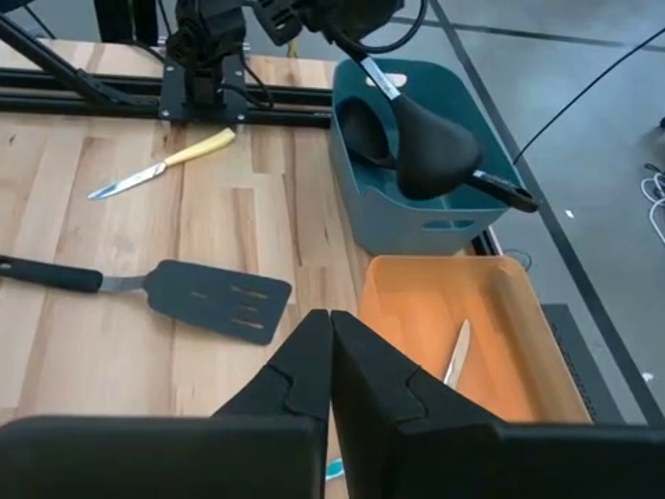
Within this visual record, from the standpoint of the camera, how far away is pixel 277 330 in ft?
1.607

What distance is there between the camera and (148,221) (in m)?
0.534

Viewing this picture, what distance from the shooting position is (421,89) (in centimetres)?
67.4

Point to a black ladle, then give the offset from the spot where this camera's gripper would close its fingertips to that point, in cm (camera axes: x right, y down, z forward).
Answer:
(427, 139), offset (9.8, -13.5, 37.5)

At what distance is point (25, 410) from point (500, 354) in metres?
0.500

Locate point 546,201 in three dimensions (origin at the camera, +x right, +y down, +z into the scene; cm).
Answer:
(93.6, -21.0, 206.4)

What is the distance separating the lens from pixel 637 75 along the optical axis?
115.47 inches

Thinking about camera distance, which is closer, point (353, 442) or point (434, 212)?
point (353, 442)

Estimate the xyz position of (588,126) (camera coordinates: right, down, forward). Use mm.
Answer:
(1342, -647, 2489)

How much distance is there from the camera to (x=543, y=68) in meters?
2.774

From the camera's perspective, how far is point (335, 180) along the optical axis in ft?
2.107

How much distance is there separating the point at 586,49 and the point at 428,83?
2.981 meters

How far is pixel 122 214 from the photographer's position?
1.743ft

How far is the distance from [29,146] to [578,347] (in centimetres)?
88.6

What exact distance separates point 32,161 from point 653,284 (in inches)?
84.63

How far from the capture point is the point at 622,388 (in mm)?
1574

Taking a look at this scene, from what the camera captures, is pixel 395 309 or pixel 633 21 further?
pixel 633 21

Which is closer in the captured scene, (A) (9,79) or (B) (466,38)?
(A) (9,79)
